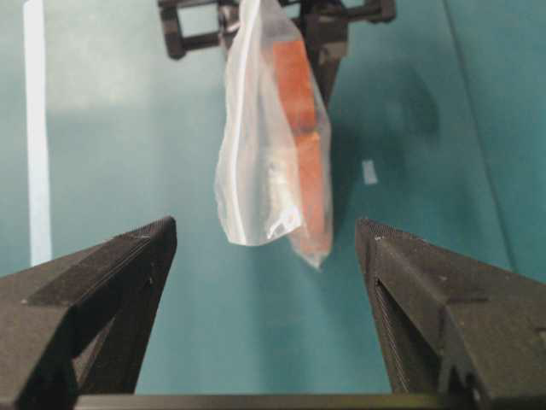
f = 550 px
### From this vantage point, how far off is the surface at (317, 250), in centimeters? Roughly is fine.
Its depth is about 40 cm.

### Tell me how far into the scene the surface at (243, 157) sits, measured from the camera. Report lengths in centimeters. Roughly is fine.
Somewhere near 24 cm.

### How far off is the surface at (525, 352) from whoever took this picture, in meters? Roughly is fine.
Approximately 0.08 m.

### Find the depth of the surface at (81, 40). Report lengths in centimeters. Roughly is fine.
It's about 47 cm away.

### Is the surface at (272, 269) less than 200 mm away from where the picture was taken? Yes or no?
no

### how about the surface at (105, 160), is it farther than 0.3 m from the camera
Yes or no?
yes

